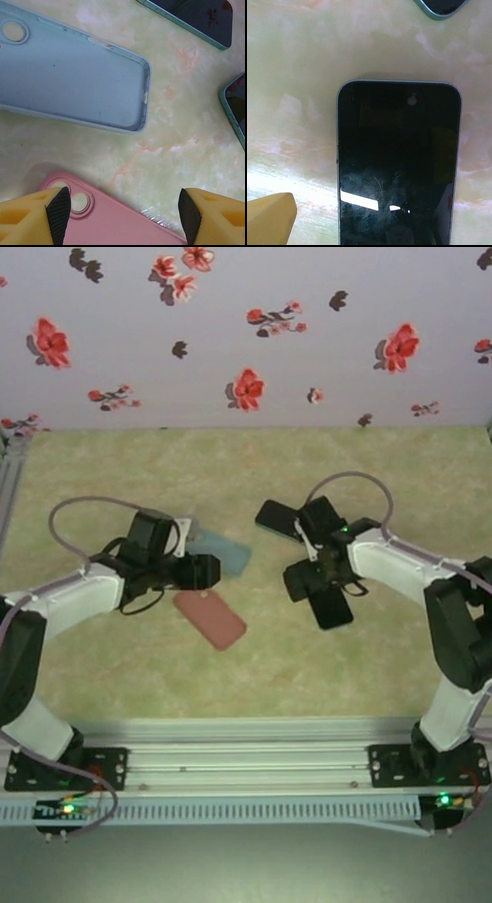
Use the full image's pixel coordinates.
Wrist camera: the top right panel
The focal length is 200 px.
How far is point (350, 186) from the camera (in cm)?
12.2
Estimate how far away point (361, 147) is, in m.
0.117
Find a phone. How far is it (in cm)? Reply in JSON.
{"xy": [398, 168], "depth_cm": 12.1}
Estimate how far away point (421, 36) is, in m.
0.118
